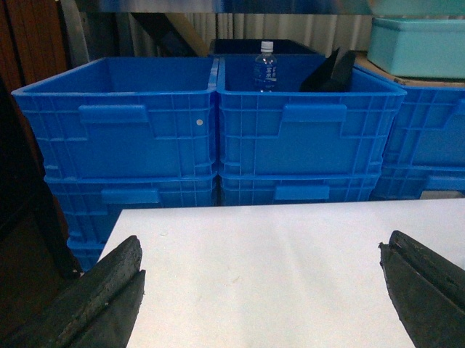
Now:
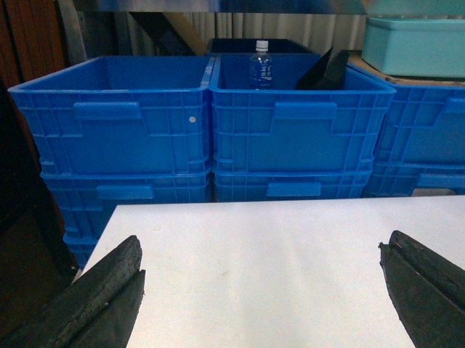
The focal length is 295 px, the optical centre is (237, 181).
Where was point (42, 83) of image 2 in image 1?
[46, 86]
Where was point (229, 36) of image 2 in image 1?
[230, 37]
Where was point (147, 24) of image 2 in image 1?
[148, 24]
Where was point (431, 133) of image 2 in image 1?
[440, 135]
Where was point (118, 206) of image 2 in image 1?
[123, 210]
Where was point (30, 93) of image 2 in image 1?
[34, 96]
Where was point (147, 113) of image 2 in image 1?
[153, 116]
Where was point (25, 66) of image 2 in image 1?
[26, 66]
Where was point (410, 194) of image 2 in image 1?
[419, 197]
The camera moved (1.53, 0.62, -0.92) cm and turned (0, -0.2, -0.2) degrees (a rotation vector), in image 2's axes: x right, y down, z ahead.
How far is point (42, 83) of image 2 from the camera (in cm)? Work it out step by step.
Match in image 1: (46, 86)
Lens distortion: small
Without the rotation = (46, 86) rotated by (0, 0.2, 0.2) degrees = (48, 86)
Disparity in x = 48 - 42 = 6 px, too small to triangulate
Estimated depth ~ 51.2 cm
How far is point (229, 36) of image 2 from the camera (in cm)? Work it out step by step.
Match in image 1: (230, 37)
Lens distortion: small
Without the rotation = (230, 37) rotated by (0, 0.2, 0.2) degrees = (232, 37)
Disparity in x = 232 - 229 = 3 px, too small to triangulate
Estimated depth ~ 182.3 cm
